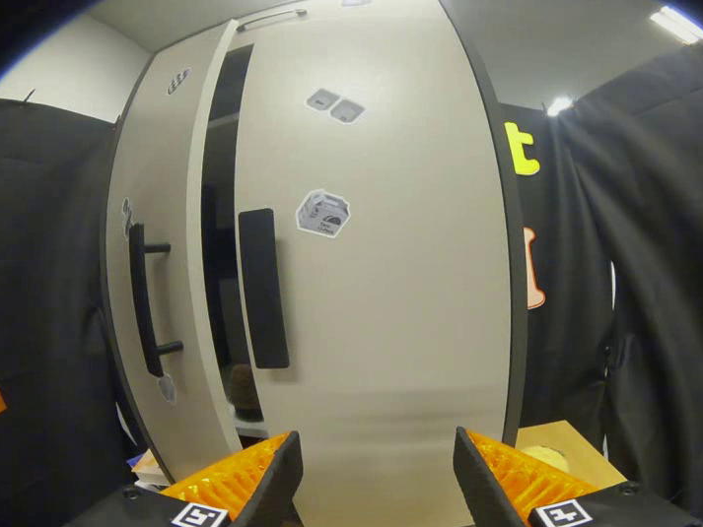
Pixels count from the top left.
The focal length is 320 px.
Give me the range from the camera to the tall grey shoe cabinet at (376, 270).
Answer:
Somewhere near 0.251 meters.
I want to know how far pixel (628, 297) is from the camera.
Answer:
Roughly 0.712 meters from the viewpoint.
How much distance separates the camera from pixel (341, 449)?
Answer:
0.250 meters or so.
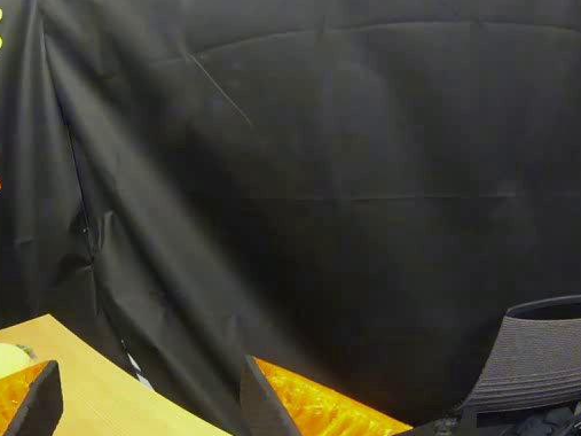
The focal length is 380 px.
Give me the range from the camera to pixel (386, 22).
Answer:
Somewhere near 0.568 meters.
I want to know how far pixel (30, 103) is from the camera.
Answer:
Roughly 0.922 meters from the viewpoint.
How much distance separates the camera from pixel (4, 278)?
Answer:
0.836 meters or so.
